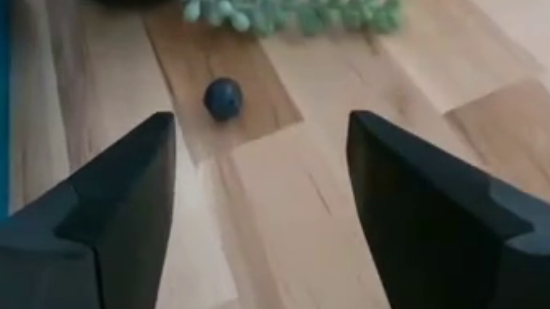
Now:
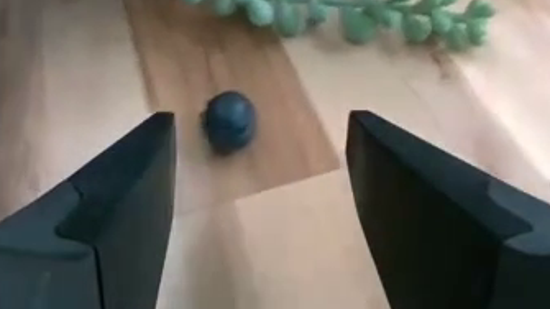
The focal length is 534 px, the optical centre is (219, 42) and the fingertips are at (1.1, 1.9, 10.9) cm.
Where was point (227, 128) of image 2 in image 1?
[221, 104]
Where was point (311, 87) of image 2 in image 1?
[279, 69]
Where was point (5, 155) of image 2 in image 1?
[76, 141]
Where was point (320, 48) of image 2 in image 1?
[286, 41]
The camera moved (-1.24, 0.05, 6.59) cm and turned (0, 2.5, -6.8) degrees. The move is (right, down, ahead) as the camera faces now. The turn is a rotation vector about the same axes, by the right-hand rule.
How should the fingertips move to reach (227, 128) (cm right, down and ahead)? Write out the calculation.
In image 1: (221, 104)
Lens distortion: small
Corrected for the turn = (221, 104) rotated by (0, -2.5, 6.8) degrees = (190, 102)
Parallax in x = 190 - 227 = -37 px
Pixels from centre = 190 - 219 = -29 px
Depth = (focal length × move right - pixels from centre × move ahead) / parallax = (534 × (-1.24) - (-29) × 6.59) / (-37) = (-662.16 - (-191.11)) / (-37) = -471.05 / (-37) = 12.7 cm
Right of the camera = (x - centre x) × depth / focal length = (227 - 219) × 12.7 / 534 = 0.2 cm
Down from the camera = (y - centre y) × depth / focal length = (128 - 42) × 12.7 / 534 = 2.0 cm
Offset = (right, down, depth) - fingertips = (0.2, 2.0, 12.7) - (1.1, 1.9, 10.9) = (-0.9, 0.1, 1.8) cm
Is that point where the fingertips would close? no
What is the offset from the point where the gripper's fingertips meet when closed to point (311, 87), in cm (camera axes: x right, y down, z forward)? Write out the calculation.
In image 1: (279, 69)
Lens distortion: small
Corrected for the turn = (279, 69) rotated by (0, -2.5, 6.8) degrees = (252, 74)
Parallax in x = 252 - 311 = -59 px
Pixels from centre = 252 - 219 = 33 px
Depth = (focal length × move right - pixels from centre × move ahead) / parallax = (534 × (-1.24) - 33 × 6.59) / (-59) = (-662.16 - 217.47) / (-59) = -879.63 / (-59) = 14.9 cm
Right of the camera = (x - centre x) × depth / focal length = (311 - 219) × 14.9 / 534 = 2.6 cm
Down from the camera = (y - centre y) × depth / focal length = (87 - 42) × 14.9 / 534 = 1.3 cm
Offset = (right, down, depth) - fingertips = (2.6, 1.3, 14.9) - (1.1, 1.9, 10.9) = (1.5, -0.6, 4.0) cm
Is that point where the fingertips would close? no
